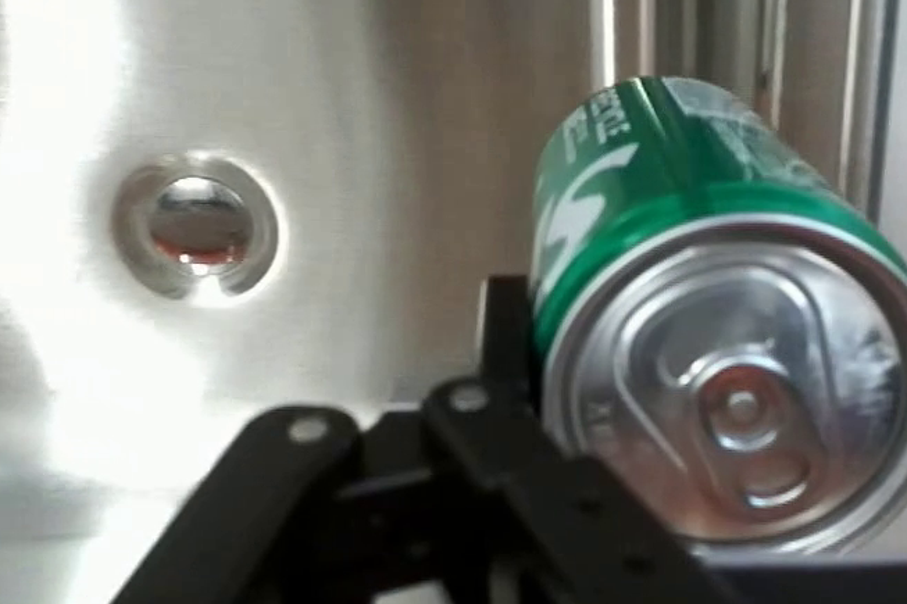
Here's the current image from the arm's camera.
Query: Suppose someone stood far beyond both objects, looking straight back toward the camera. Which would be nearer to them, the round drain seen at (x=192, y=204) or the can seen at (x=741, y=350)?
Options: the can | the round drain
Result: the round drain
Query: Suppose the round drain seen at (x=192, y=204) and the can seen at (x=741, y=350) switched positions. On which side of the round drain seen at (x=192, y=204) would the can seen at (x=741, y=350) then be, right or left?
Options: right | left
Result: left
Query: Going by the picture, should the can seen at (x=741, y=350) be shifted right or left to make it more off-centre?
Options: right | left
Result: right
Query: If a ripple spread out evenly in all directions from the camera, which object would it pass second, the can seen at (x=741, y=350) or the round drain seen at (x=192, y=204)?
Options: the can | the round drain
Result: the round drain
